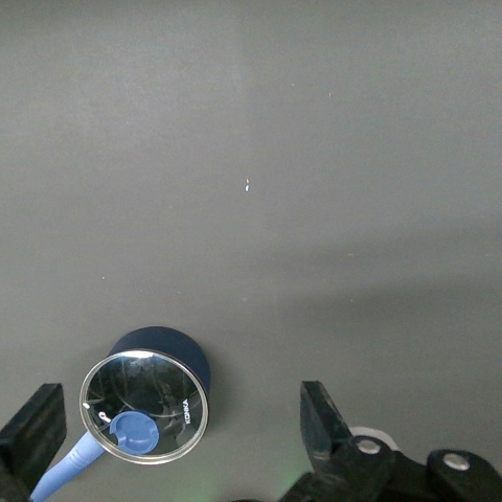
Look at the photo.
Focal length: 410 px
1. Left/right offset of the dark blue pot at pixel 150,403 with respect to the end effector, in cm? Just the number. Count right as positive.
-6.8
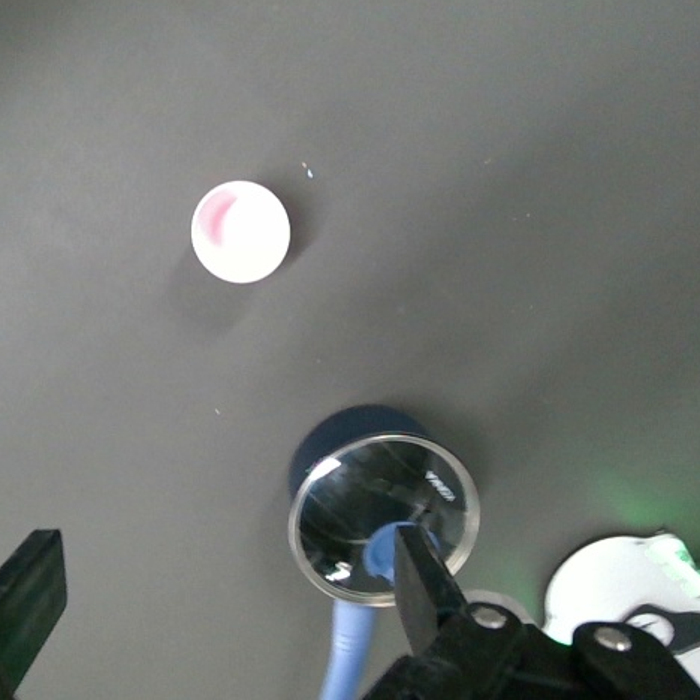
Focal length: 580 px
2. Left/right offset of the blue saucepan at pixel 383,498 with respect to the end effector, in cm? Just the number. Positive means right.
11.3
